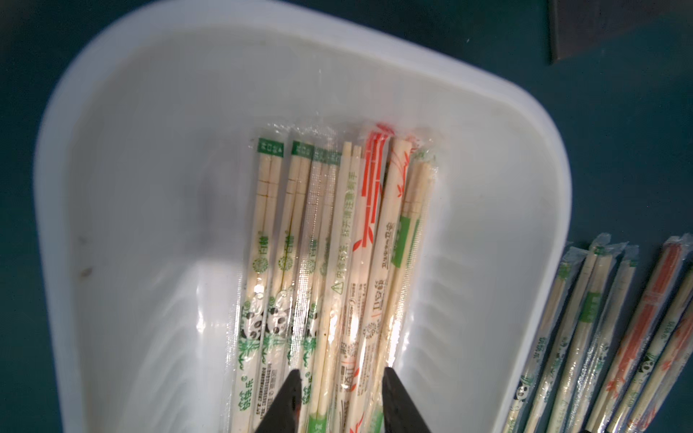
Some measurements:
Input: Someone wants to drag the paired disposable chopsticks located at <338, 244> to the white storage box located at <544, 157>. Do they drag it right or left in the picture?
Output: Right
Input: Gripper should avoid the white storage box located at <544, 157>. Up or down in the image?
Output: Down
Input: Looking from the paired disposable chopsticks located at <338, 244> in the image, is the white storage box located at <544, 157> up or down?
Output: Up
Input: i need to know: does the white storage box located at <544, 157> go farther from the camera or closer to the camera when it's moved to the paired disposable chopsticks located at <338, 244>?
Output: Farther
